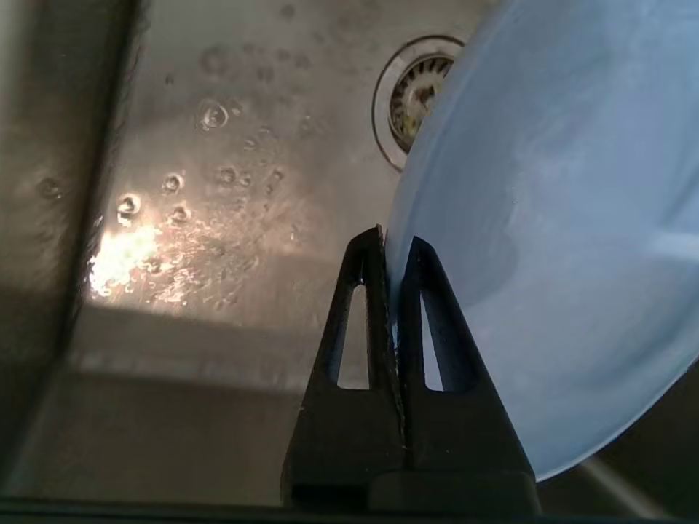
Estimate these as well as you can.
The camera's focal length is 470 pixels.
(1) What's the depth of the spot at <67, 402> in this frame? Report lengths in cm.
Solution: About 29.8cm.
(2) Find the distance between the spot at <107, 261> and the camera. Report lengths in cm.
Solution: Its depth is about 33.0cm.
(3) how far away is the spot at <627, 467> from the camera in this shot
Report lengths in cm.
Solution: 44.1cm.
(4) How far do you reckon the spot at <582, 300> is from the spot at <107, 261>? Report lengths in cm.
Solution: approx 30.0cm
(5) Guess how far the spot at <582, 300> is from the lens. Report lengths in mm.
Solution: The spot at <582, 300> sits about 189mm away.
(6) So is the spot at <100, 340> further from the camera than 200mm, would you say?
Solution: Yep.
